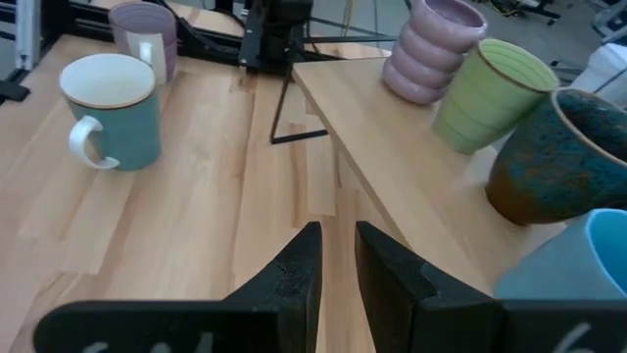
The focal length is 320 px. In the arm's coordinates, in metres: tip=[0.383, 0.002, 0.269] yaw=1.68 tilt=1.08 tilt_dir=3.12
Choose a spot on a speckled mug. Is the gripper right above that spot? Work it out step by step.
Speckled mug: pixel (558, 175)
Spot straight below the gripper: below the image
Gap right in the image ≈ 0.205 m
Gap up in the image ≈ 0.108 m
Image right, in the arm's axes = (cos(yaw), sin(yaw)) = (cos(1.68), sin(1.68)) = (-0.109, 0.994)
Image up, in the arm's axes = (-sin(yaw), cos(yaw)) = (-0.994, -0.109)
Move = gap right × image right + gap up × image up = 0.205 × (-0.109, 0.994) + 0.108 × (-0.994, -0.109) = (-0.130, 0.192) m
Goal = tip + move = (0.383, 0.002) + (-0.130, 0.192) = (0.253, 0.194) m
Distance to move = √((-0.130)² + 0.192²) = 0.232 m
Lined up (within 0.02 m)? 0.232 ≥ 0.02, so no
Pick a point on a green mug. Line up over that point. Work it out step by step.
Green mug: pixel (108, 81)
Spot straight below the gripper: below the image
Gap right in the image ≈ -0.203 m
Gap up in the image ≈ 0.249 m
Image right, in the arm's axes = (cos(yaw), sin(yaw)) = (cos(1.68), sin(1.68)) = (-0.109, 0.994)
Image up, in the arm's axes = (-sin(yaw), cos(yaw)) = (-0.994, -0.109)
Move = gap right × image right + gap up × image up = -0.203 × (-0.109, 0.994) + 0.249 × (-0.994, -0.109) = (-0.225, -0.229) m
Goal = tip + move = (0.383, 0.002) + (-0.225, -0.229) = (0.158, -0.227) m
Distance to move = √((-0.225)² + (-0.229)²) = 0.321 m
Lined up before moving (within 0.02 m)? 0.321 ≥ 0.02, so no
